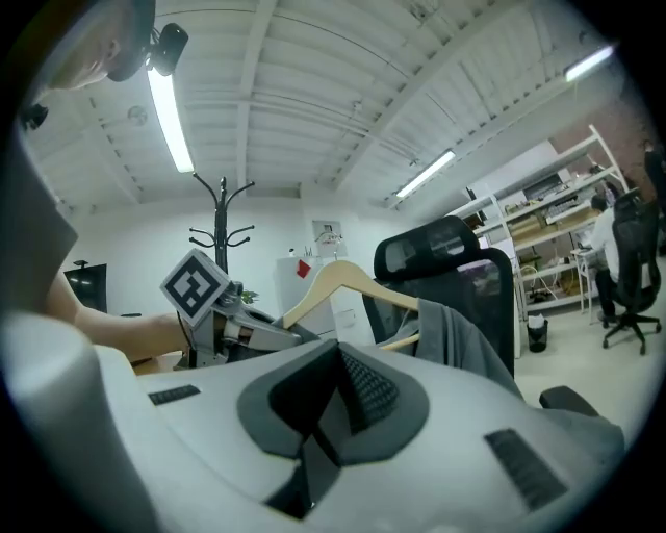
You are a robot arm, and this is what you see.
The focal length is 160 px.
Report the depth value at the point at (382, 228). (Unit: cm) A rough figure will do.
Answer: Looks like 303 cm.
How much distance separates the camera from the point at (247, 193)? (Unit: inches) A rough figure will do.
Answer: The depth is 81 in.
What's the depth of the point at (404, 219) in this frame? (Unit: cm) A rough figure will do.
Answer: That's 356 cm.
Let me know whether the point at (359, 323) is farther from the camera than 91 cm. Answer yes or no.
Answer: yes
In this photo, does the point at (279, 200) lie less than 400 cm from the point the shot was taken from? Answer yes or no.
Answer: yes
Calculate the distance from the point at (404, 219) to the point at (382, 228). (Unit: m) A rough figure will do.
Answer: It's about 0.98 m.
